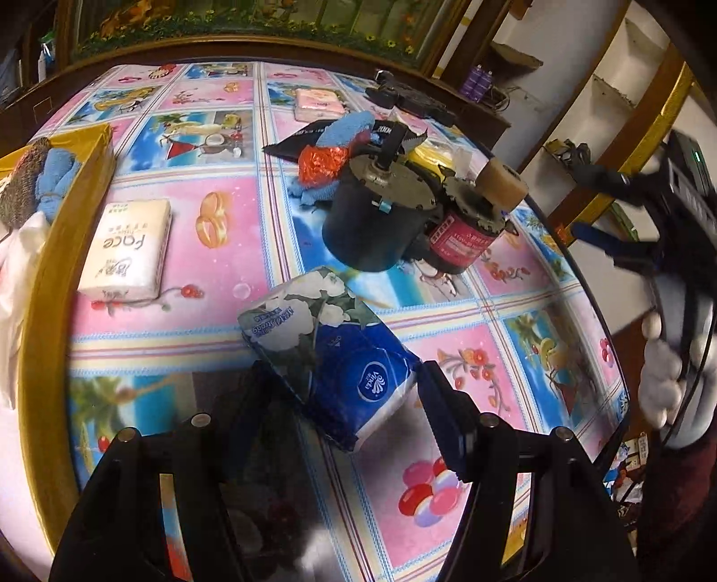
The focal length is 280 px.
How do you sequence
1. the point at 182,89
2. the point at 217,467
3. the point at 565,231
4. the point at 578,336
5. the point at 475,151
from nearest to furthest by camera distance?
the point at 217,467, the point at 578,336, the point at 182,89, the point at 475,151, the point at 565,231

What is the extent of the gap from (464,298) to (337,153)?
137 millimetres

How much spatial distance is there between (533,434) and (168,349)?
15.5 centimetres

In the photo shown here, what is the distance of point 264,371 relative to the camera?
0.10 meters

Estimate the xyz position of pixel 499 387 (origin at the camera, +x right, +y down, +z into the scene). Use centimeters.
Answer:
(10.7, 6.4, 16.1)

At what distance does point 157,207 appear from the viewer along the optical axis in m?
0.13

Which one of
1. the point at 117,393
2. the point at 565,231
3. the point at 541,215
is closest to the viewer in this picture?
the point at 117,393

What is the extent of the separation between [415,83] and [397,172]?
1359 mm

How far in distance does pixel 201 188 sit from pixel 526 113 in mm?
1728

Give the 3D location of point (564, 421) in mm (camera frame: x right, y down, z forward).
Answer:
(188, 109, 162)

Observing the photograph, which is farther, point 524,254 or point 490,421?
point 524,254

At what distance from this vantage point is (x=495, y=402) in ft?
0.51

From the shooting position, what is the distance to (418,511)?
10.4 cm

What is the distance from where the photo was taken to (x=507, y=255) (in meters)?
0.25

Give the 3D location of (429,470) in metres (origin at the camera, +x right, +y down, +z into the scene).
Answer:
(0.044, 0.092, 0.118)

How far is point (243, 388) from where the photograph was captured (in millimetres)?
89

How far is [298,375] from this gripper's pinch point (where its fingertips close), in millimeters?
31

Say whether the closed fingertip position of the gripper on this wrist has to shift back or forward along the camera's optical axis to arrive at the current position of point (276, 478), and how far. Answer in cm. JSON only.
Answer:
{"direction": "back", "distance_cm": 3.2}

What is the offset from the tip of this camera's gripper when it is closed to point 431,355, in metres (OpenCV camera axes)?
(0.053, 0.002, 0.028)

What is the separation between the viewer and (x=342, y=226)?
0.517 feet

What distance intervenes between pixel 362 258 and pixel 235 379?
0.10 metres

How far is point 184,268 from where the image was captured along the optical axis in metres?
0.14

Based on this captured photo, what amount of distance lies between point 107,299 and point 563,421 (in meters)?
0.33

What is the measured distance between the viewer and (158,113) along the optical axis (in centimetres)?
21.3

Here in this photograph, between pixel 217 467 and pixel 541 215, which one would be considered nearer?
pixel 217 467

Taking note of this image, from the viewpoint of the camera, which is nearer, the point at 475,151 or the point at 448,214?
the point at 448,214

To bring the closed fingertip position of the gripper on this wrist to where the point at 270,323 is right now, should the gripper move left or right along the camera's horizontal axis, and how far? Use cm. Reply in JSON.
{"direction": "left", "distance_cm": 3.2}
